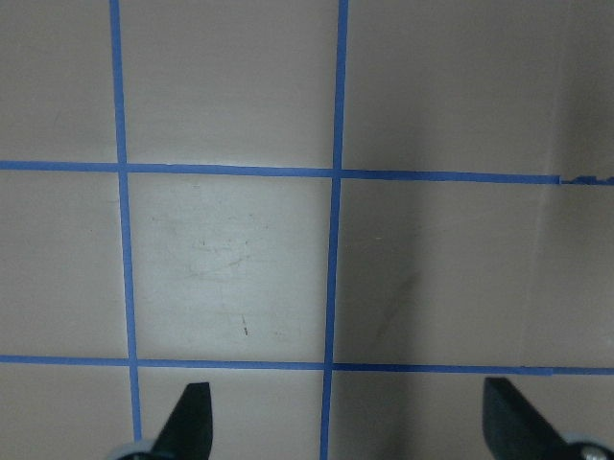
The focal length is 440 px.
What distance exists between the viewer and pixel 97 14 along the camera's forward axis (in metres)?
0.464

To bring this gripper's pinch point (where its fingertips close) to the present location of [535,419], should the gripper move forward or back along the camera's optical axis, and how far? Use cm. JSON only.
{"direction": "back", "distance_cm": 4.2}

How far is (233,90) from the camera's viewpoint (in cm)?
48.2

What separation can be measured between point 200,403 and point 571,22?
537 millimetres

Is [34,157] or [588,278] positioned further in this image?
[588,278]

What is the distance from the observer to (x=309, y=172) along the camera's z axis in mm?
502

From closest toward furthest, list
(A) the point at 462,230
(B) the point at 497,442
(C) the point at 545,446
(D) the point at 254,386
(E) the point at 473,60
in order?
(C) the point at 545,446 → (B) the point at 497,442 → (E) the point at 473,60 → (A) the point at 462,230 → (D) the point at 254,386

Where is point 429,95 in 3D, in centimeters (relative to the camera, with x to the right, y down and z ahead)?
(13.1, -14.9, 48.6)

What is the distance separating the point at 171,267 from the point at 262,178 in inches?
5.96

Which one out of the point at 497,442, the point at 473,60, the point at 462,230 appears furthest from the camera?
the point at 462,230

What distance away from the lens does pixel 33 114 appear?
0.484m

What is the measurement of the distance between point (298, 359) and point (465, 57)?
15.65 inches

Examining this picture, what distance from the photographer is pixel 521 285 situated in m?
0.535

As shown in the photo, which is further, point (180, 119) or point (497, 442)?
point (180, 119)

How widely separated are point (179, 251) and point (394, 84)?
307 millimetres

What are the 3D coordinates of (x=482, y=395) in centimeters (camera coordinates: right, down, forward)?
(21.9, 20.8, 56.6)

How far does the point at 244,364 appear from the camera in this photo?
1.807ft

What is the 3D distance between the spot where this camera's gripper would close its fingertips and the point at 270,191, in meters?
0.365

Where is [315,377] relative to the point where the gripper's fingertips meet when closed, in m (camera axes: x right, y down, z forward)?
(-0.005, 0.125, 0.396)

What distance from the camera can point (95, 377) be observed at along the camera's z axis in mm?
552

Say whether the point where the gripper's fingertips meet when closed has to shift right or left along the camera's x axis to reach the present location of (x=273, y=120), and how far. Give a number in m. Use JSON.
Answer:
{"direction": "left", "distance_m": 0.052}

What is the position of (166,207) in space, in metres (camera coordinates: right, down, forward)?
(-0.164, -0.028, 0.508)

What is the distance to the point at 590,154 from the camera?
0.503 m

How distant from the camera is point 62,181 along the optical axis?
1.641 ft

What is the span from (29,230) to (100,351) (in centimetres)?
16.6

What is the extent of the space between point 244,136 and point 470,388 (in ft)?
1.368

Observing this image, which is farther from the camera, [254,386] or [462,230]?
[254,386]
